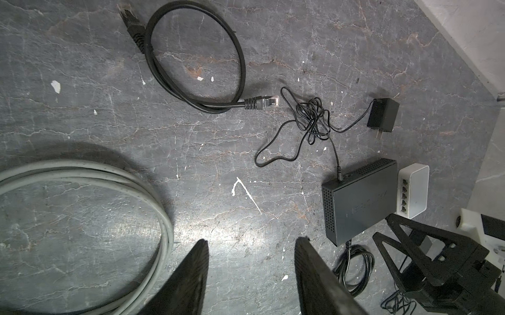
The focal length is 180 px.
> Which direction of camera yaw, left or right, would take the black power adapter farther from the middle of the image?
left
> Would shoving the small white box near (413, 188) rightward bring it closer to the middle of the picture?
no
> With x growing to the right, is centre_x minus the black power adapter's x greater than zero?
no
